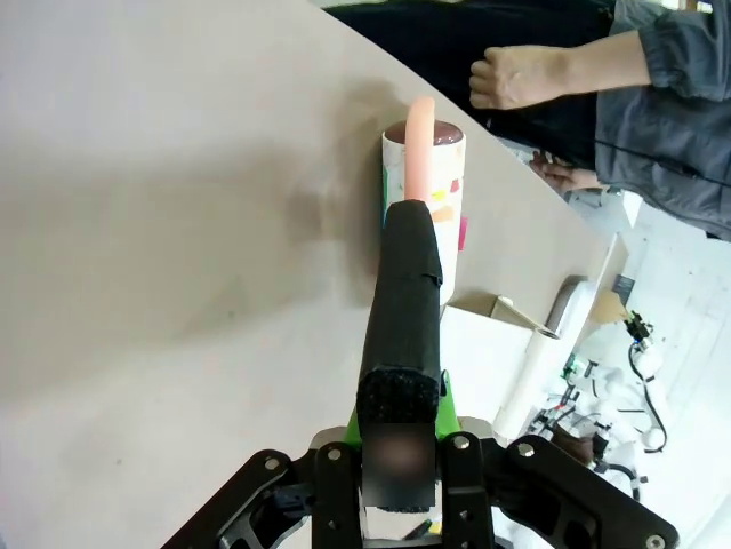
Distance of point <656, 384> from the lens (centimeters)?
176.7 cm

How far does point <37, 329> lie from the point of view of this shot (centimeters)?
11.7 cm

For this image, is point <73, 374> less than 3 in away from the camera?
Nope

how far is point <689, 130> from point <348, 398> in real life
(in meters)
0.481 m

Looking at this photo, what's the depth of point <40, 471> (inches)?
5.1 in

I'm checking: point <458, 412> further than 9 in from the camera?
Yep

